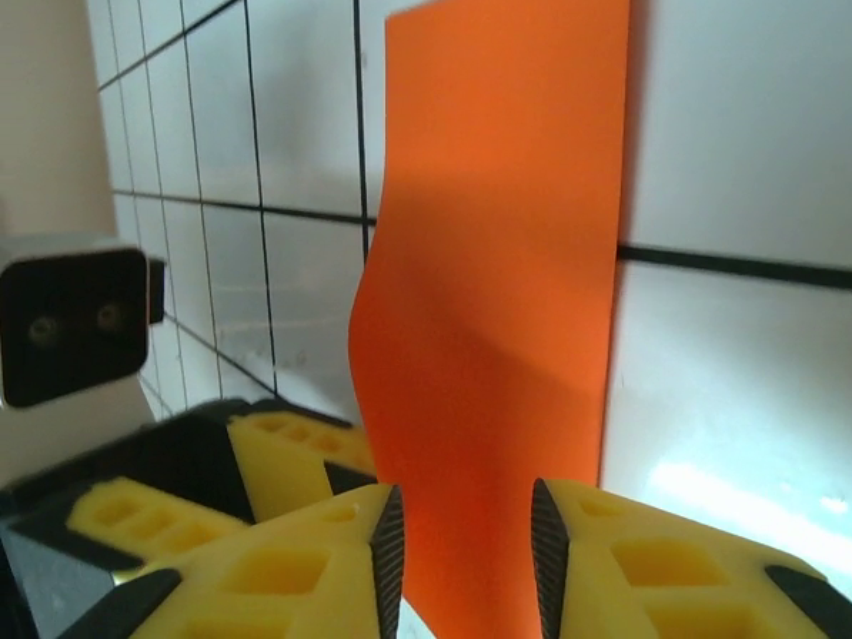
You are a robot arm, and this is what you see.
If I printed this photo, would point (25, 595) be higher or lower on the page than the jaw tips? Point (25, 595) is lower in the photo.
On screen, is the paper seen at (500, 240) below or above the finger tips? In the picture, the paper seen at (500, 240) is above the finger tips.
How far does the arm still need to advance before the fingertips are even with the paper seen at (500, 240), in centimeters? That'd be 7.9 centimeters.
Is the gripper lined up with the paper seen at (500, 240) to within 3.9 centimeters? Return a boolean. True
